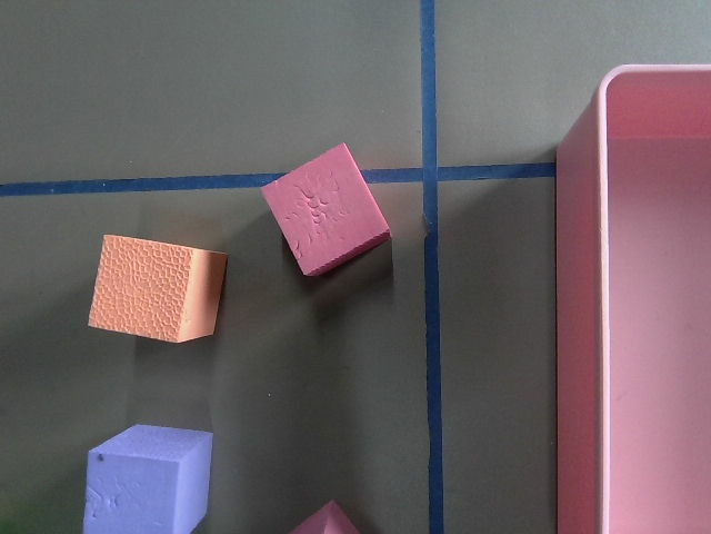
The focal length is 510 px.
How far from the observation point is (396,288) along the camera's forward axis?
14.52 inches

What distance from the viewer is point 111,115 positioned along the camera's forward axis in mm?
391

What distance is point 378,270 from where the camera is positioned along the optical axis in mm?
370

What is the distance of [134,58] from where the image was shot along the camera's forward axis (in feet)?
1.280

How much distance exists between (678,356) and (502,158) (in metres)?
0.180

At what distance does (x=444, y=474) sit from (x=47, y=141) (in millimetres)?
387

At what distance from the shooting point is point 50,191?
0.393 meters

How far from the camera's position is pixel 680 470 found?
345 millimetres

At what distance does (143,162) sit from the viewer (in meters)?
0.387

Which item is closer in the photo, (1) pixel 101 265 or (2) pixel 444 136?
(1) pixel 101 265

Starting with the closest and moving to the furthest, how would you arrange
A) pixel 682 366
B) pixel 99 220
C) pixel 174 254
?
pixel 174 254, pixel 682 366, pixel 99 220

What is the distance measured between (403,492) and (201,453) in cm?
14.5

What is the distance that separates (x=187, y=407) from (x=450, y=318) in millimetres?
204

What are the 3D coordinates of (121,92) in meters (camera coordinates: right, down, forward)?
(-0.179, -0.131, 0.390)

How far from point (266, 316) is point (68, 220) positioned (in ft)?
0.558

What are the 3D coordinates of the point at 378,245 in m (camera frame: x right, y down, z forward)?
(0.015, -0.014, 0.369)

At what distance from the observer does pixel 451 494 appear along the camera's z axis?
0.361m

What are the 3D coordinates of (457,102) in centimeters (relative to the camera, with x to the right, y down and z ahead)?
(7.2, -11.6, 36.8)

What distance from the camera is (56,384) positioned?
0.389 meters

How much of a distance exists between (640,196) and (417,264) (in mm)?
160

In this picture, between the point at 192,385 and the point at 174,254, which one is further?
the point at 192,385

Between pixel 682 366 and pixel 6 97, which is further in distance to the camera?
pixel 6 97

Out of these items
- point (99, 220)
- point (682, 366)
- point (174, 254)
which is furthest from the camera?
point (99, 220)
